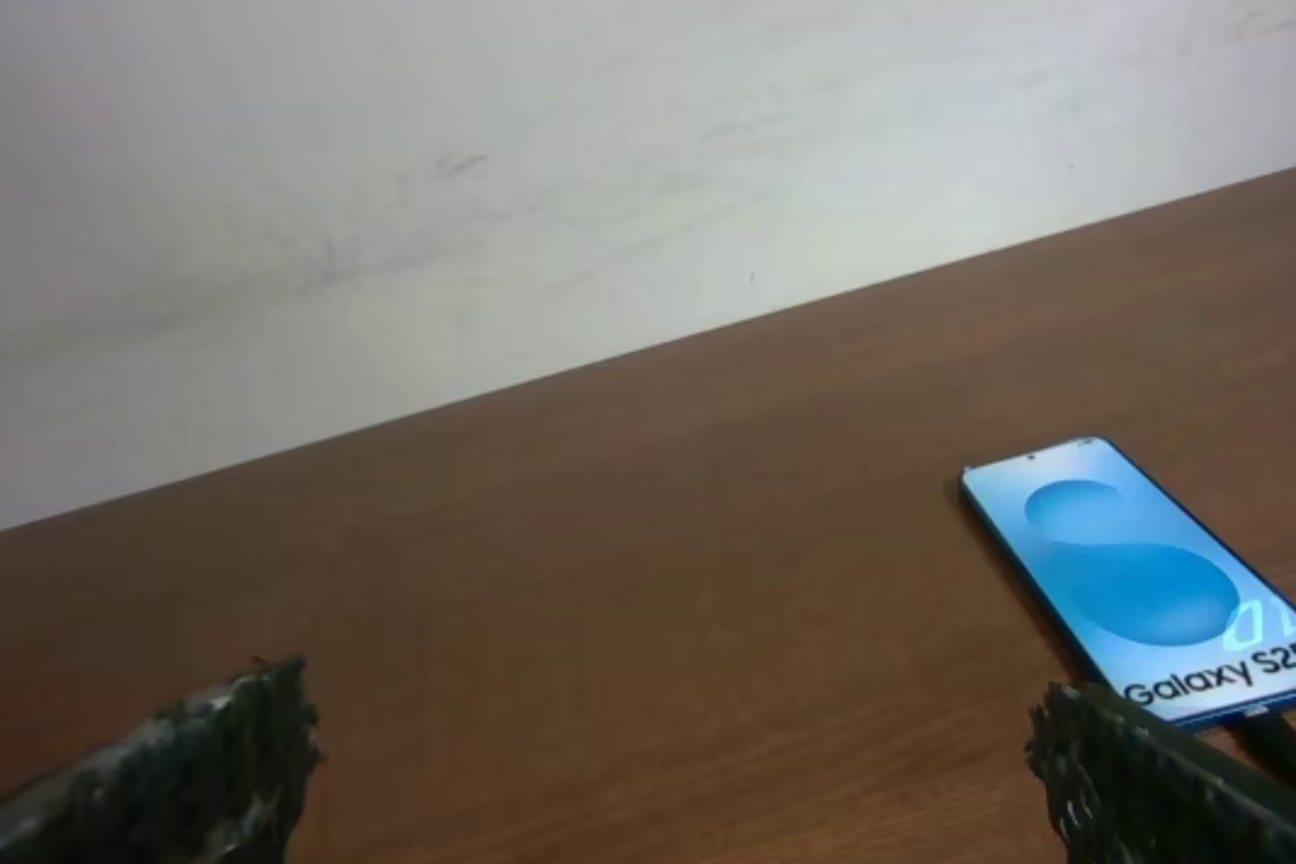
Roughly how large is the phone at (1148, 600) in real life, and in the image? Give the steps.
Physical size ≈ 15.4 cm
Edges: (994, 463), (1268, 707)
Size in the image = √((1268 - 994)² + (707 - 463)²) = 367 px
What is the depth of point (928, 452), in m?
0.43
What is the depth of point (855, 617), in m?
0.34
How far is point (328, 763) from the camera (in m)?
0.33
